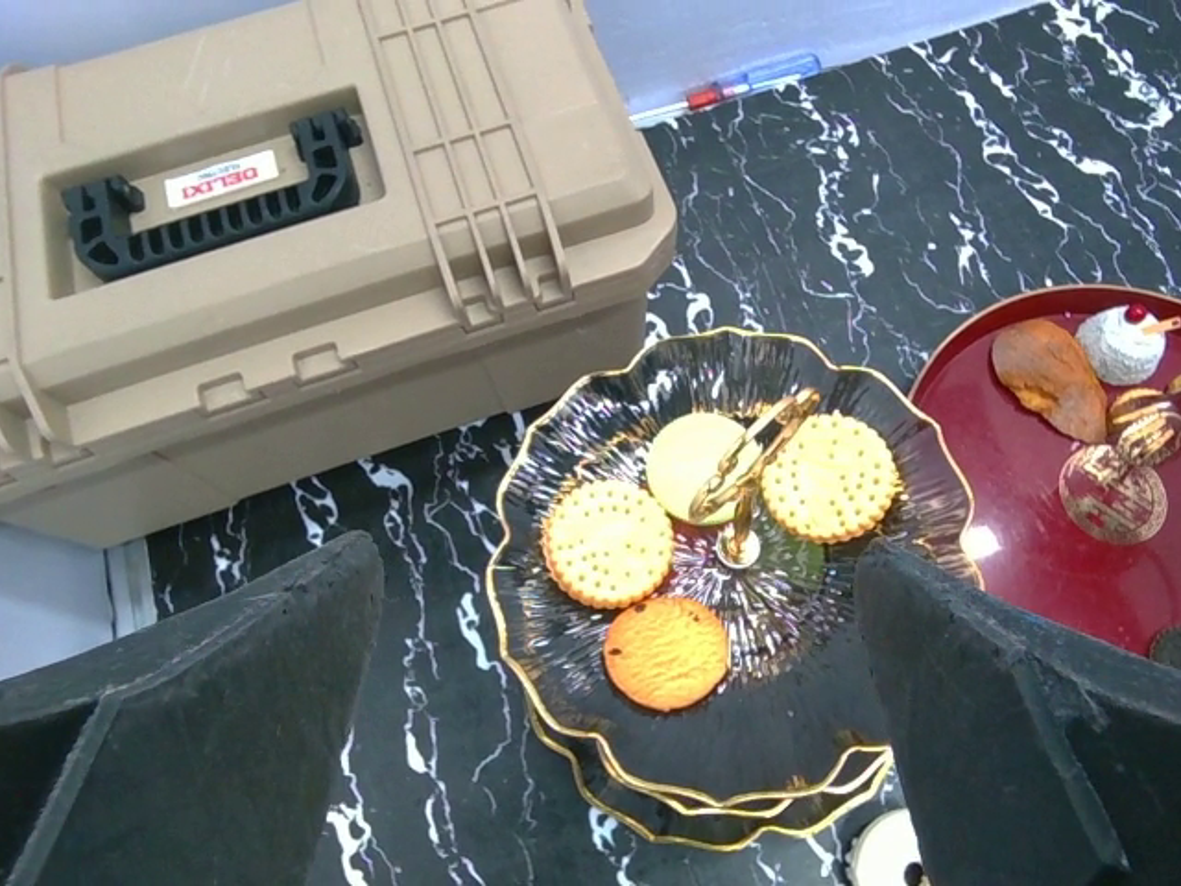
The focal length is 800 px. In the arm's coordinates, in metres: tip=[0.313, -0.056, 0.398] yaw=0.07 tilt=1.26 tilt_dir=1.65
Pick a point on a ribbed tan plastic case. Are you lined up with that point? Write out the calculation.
Ribbed tan plastic case: at (85, 407)
Where the gripper would land if lowered vertically: (629, 649)
Gap right in the picture ≈ -0.269 m
Gap up in the picture ≈ 0.124 m
Picture right, in the arm's axes = (cos(yaw), sin(yaw)) = (cos(0.07), sin(0.07)) = (0.998, 0.070)
Picture up, in the arm's axes = (-sin(yaw), cos(yaw)) = (-0.070, 0.998)
Move = gap right × picture right + gap up × picture up = -0.269 × (0.998, 0.070) + 0.124 × (-0.070, 0.998) = (-0.277, 0.105) m
Goal = tip + move = (0.313, -0.056) + (-0.277, 0.105) = (0.036, 0.049) m
Length of the move = √((-0.277)² + 0.105²) = 0.296 m
Lined up (within 0.02 m)? 0.296 ≥ 0.02, so no
